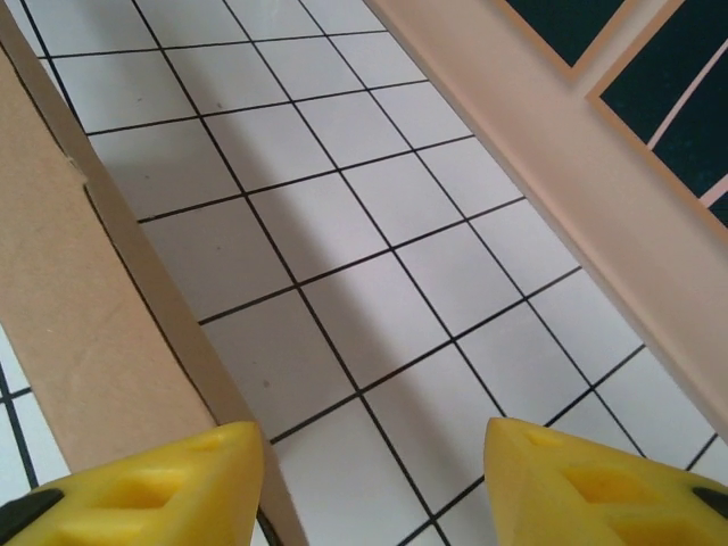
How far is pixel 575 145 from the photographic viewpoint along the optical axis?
1.601 ft

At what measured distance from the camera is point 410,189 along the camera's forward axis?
464 millimetres

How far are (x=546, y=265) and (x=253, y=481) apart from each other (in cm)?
44.0

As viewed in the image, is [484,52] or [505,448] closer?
[505,448]

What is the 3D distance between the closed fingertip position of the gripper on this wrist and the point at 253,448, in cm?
2.4

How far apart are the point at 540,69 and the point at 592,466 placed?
1.708ft

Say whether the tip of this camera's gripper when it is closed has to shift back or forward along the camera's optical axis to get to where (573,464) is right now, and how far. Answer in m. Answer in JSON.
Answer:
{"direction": "back", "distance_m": 0.023}

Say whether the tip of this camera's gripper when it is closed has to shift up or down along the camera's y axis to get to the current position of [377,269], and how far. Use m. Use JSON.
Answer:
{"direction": "up", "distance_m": 0.042}

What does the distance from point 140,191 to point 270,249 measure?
4.56 inches

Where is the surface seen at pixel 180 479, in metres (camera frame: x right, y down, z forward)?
(-0.028, 0.031, 0.069)

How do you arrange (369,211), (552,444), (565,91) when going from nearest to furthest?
1. (552,444)
2. (369,211)
3. (565,91)

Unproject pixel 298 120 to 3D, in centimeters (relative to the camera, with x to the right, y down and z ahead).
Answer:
(-6.8, -16.4, 46.6)

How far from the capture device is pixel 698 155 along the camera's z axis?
400 millimetres

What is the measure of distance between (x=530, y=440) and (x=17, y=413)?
1.008ft

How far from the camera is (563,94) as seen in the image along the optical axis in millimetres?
481

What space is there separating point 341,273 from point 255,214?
0.09 meters

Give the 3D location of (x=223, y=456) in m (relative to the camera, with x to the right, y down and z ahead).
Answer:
(-0.023, 0.030, 0.074)

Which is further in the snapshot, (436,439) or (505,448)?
(436,439)

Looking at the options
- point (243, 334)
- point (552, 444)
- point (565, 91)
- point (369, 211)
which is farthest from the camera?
point (565, 91)

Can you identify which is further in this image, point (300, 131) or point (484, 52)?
point (484, 52)

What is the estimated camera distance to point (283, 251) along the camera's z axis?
1.248ft

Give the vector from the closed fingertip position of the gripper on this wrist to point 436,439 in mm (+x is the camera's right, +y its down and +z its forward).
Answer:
(53, 88, 246)

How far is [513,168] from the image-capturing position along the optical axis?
537mm

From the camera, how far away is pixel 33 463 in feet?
0.84

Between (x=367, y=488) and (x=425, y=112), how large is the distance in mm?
420

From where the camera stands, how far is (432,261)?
1.394 ft

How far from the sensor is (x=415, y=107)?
53.6 cm
